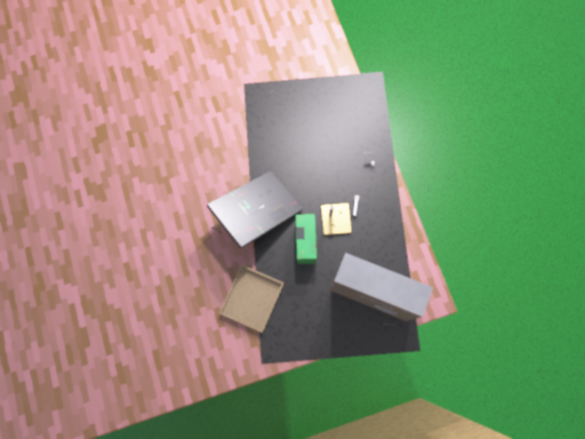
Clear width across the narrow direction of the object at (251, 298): 3.4 inches
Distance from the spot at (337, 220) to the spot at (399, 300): 9.7 inches
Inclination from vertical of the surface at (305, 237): 90°
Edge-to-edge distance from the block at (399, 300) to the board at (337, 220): 2.6 inches
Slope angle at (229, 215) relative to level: 27°
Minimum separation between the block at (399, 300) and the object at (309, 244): 1.9 inches
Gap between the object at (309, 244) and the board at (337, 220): 0.7 inches
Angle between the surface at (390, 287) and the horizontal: 0°
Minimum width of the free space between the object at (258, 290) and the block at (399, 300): 3.7 inches
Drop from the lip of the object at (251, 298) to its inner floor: 0.4 inches
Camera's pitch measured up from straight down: 14°
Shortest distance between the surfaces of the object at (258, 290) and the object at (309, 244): 1.9 inches
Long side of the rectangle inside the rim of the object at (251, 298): 3.9 inches
